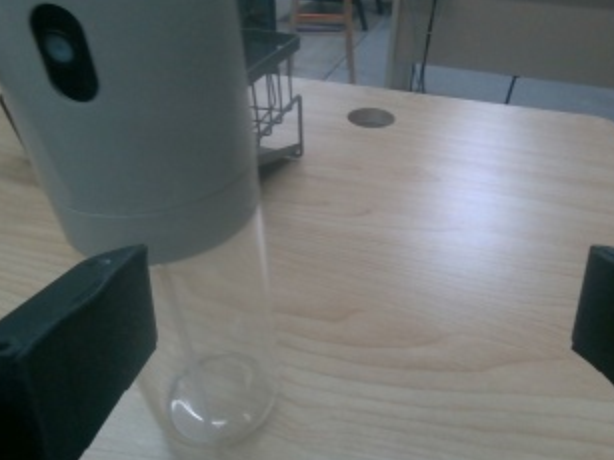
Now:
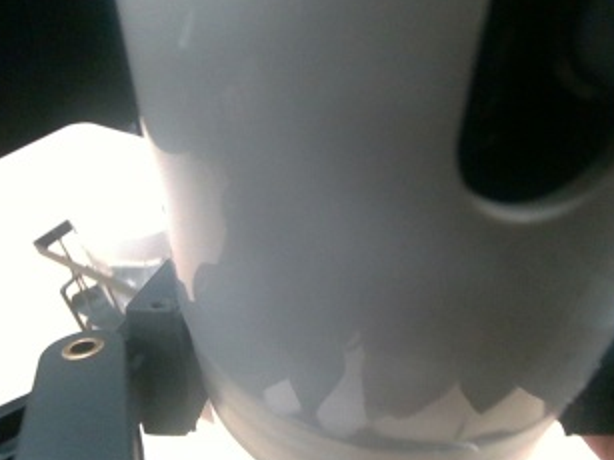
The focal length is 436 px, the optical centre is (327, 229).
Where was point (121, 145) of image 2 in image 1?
hidden
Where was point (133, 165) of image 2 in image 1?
hidden
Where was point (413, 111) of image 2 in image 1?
out of view
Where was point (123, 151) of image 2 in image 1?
hidden
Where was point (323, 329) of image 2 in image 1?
out of view
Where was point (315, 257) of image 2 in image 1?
out of view
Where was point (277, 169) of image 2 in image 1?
out of view
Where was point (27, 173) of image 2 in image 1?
out of view
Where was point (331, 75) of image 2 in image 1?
out of view
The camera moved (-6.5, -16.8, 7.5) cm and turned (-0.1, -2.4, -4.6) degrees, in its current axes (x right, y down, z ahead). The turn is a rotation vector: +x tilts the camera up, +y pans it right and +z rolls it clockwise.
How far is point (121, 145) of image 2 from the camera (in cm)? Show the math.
Same point in image 1: hidden, so can't triangulate
Depth ≈ 54.0 cm
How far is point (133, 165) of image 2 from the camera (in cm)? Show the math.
Same point in image 1: hidden, so can't triangulate
Depth ≈ 50.6 cm
